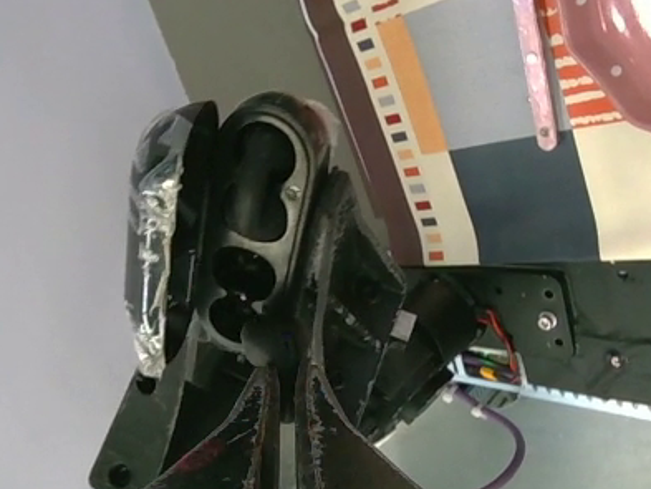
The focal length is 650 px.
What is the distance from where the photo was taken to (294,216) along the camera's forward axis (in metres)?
0.147

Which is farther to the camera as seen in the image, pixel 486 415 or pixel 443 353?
pixel 486 415

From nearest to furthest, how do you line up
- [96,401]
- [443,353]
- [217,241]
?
[217,241] < [443,353] < [96,401]

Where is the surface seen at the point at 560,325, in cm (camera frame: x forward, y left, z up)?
(46.6, -16.8, -5.8)

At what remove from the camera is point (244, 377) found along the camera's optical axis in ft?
0.717

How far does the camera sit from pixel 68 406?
624 millimetres

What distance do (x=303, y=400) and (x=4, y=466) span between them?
581 mm

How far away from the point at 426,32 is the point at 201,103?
33.6 centimetres

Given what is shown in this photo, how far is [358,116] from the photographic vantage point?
1.681 ft

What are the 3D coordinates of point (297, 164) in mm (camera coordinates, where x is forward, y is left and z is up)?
(142, 6, 17)

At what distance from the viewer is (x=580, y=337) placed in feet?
1.525

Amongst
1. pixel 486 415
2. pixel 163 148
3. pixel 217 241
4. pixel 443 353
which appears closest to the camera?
pixel 163 148

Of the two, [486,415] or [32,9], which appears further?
[32,9]

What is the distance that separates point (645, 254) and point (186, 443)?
32.0cm

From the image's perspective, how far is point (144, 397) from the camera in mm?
194

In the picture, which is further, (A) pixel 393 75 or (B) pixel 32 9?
(B) pixel 32 9

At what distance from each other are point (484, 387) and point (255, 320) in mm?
439

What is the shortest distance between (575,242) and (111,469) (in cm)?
34.1

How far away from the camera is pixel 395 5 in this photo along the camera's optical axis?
444mm

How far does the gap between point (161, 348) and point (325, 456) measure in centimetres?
7.0

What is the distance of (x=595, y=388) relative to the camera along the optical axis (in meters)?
0.475

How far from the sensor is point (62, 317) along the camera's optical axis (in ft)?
2.030

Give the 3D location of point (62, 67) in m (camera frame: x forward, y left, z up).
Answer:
(0.613, 0.248, 0.166)
